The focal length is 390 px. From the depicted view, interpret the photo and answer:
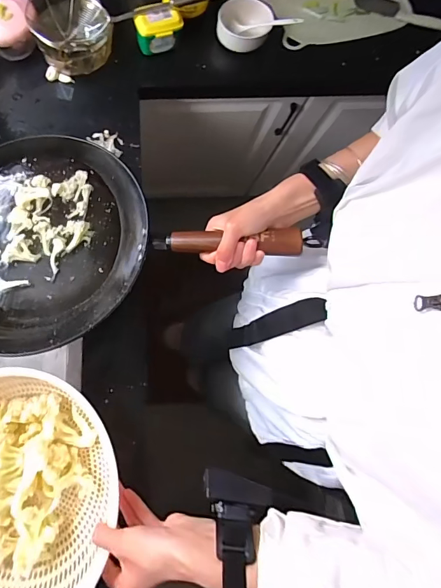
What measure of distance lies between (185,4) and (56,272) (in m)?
0.580

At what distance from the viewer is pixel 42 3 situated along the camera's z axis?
1.977ft

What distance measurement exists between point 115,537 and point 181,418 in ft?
3.185

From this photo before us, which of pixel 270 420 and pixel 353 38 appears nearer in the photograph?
pixel 270 420

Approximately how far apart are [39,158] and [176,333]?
0.999m

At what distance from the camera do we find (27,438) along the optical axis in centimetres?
55.8

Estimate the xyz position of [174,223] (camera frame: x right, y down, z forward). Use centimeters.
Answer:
(-19.9, -30.7, 158.8)

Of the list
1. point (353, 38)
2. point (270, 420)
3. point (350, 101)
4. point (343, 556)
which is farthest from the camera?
point (350, 101)

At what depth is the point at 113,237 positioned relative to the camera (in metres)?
0.579

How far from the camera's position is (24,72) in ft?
2.217

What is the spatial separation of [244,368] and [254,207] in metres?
0.287

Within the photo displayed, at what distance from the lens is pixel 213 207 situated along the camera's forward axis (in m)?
1.586

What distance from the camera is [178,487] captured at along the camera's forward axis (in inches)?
52.49

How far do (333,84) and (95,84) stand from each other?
1.675 feet

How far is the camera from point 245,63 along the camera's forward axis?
768 millimetres

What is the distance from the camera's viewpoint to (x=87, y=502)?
0.569 meters

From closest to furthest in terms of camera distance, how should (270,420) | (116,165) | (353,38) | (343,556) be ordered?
(343,556) < (116,165) < (270,420) < (353,38)

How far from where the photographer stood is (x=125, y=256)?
1.804 ft

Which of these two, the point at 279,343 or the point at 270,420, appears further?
the point at 270,420

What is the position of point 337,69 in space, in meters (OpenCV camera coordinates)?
(0.246, -0.480, 0.798)

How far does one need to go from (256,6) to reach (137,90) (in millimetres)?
312

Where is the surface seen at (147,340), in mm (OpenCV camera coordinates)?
(-274, 144, 1456)
